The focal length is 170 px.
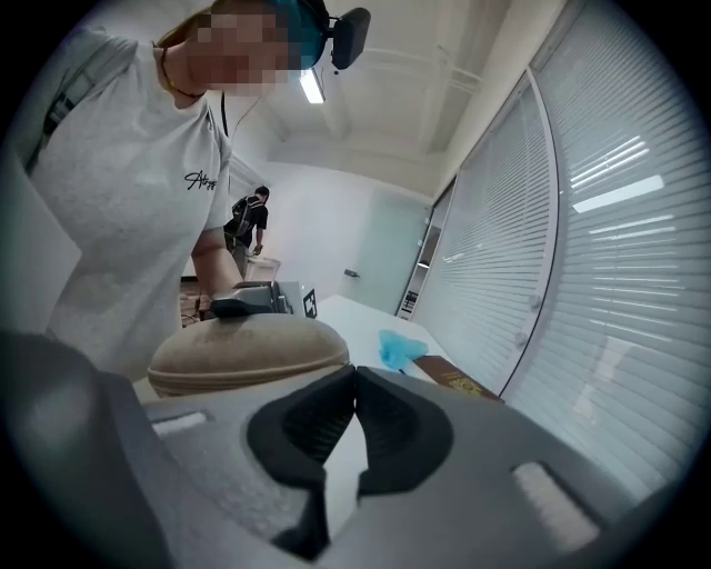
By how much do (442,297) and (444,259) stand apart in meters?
0.33

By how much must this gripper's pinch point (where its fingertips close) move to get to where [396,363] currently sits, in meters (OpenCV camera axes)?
(0.108, 0.159, 0.287)

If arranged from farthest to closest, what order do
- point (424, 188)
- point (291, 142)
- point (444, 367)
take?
point (291, 142) → point (424, 188) → point (444, 367)

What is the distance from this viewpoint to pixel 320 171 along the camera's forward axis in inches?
100.17

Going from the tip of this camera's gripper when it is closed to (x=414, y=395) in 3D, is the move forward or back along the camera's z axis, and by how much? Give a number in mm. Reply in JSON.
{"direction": "back", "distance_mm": 37}

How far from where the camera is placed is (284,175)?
2.64 metres

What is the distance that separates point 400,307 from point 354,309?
165.8 centimetres

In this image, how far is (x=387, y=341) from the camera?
45.3 centimetres

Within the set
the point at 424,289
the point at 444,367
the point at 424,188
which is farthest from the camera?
the point at 424,188

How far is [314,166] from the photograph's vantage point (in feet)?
8.41

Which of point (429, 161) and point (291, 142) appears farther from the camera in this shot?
point (291, 142)

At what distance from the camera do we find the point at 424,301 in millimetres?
1242

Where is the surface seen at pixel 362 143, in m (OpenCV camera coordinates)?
(0.111, -2.438, 2.468)

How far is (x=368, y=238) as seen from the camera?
7.891 ft

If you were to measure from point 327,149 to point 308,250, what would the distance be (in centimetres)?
192.7

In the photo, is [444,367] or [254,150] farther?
[254,150]

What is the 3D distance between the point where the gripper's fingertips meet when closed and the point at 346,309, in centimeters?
70.8

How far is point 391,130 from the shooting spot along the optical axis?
2.27 m

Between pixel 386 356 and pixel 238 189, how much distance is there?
3.49 meters

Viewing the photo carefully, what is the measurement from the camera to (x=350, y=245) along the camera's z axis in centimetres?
244.7

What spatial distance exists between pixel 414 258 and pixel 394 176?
54.14 inches

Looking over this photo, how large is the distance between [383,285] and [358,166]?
201.6cm

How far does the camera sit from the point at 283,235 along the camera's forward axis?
8.605 feet

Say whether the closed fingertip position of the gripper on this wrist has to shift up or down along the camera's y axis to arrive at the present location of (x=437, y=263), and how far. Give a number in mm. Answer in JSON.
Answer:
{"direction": "up", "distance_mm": 191}

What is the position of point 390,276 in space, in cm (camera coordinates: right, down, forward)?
(49.1, -7.1, 237.2)

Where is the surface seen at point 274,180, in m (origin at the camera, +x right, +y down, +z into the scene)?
(-1.525, -1.883, 2.663)
